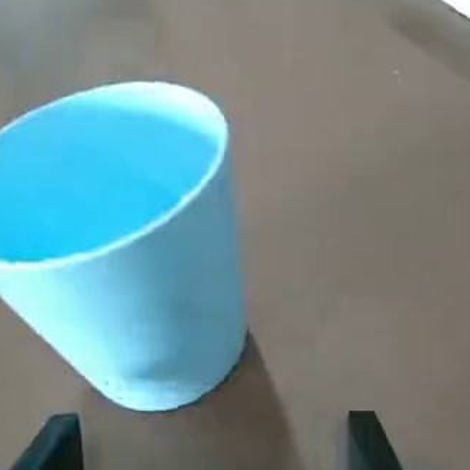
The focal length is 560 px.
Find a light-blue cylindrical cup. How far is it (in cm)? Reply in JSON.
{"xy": [125, 255], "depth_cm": 12.1}
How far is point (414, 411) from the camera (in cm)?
16.6
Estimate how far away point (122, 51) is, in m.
0.396
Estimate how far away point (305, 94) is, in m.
0.307
